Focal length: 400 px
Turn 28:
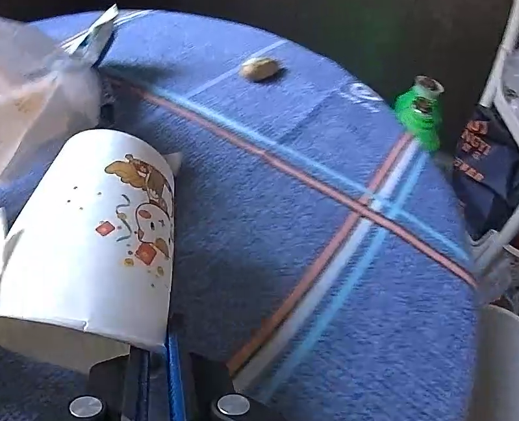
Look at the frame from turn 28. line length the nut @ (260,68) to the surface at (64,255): 24.4 centimetres
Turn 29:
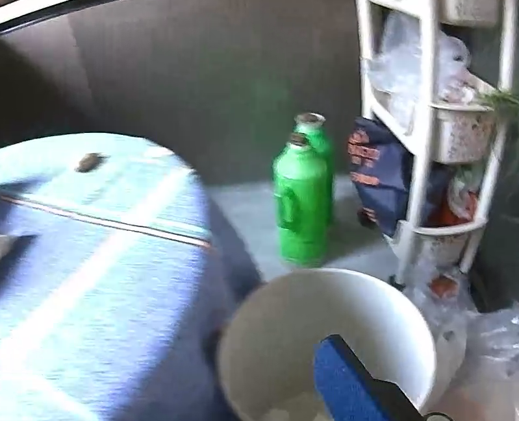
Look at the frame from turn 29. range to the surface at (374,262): 106.8 centimetres
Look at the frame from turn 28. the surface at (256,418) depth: 7.6 centimetres
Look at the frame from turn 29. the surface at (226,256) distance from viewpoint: 33.6 centimetres
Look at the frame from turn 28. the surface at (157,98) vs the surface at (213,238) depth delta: 7.9 centimetres
